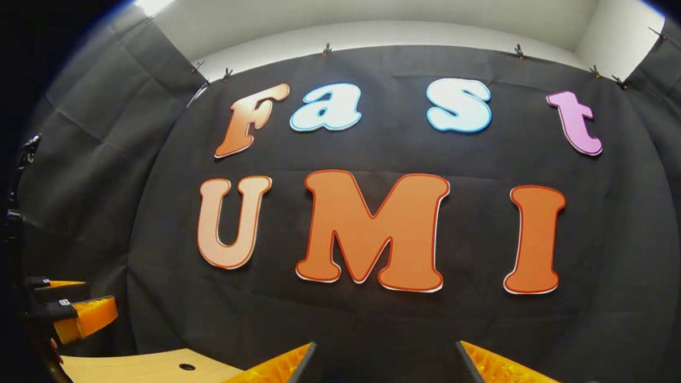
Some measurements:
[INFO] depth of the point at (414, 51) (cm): 84
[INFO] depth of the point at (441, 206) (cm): 55
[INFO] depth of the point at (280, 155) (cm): 74
